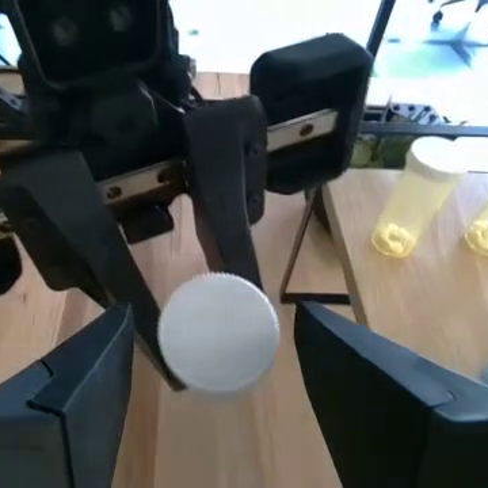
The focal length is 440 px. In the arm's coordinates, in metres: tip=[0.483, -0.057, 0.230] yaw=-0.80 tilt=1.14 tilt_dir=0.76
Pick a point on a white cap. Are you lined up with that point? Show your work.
White cap: pixel (217, 323)
Where the gripper would land if lowered vertically: (222, 319)
Offset right in the image ≈ -0.003 m
Offset up in the image ≈ -0.010 m
Image right, in the arm's axes = (cos(yaw), sin(yaw)) = (cos(-0.80), sin(-0.80)) = (0.697, -0.717)
Image up, in the arm's axes = (-sin(yaw), cos(yaw)) = (0.717, 0.697)
Move = offset right * image right + offset up * image up = -0.003 * (0.697, -0.717) + (-0.010) * (0.717, 0.697) = (-0.009, -0.005) m
Target = tip + move = (0.483, -0.057) + (-0.009, -0.005) = (0.474, -0.062) m
Distance to move = sqrt((-0.009)^2 + (-0.005)^2) = 0.010 m
Lined up (within 0.02 m)? 0.010 < 0.02, so yes
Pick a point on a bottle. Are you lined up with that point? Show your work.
Bottle: pixel (434, 171)
Where the gripper would land if lowered vertically: (222, 319)
Offset right in the image ≈ 0.103 m
Offset up in the image ≈ 0.098 m
Image right, in the arm's axes = (cos(yaw), sin(yaw)) = (cos(-0.80), sin(-0.80)) = (0.697, -0.717)
Image up, in the arm's axes = (-sin(yaw), cos(yaw)) = (0.717, 0.697)
Move = offset right * image right + offset up * image up = 0.103 * (0.697, -0.717) + 0.098 * (0.717, 0.697) = (0.142, -0.006) m
Target = tip + move = (0.483, -0.057) + (0.142, -0.006) = (0.625, -0.063) m
Distance to move = sqrt(0.142^2 + (-0.006)^2) = 0.142 m
Lined up (within 0.02 m)? 0.142 >= 0.02, so no
